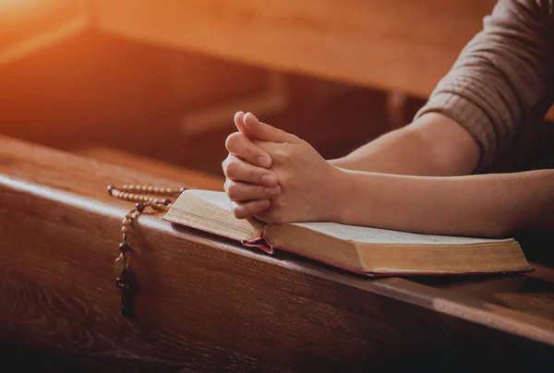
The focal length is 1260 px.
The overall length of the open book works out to 0.305 m.
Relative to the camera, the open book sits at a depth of 1.011 m.
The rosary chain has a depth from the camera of 1.136 m.
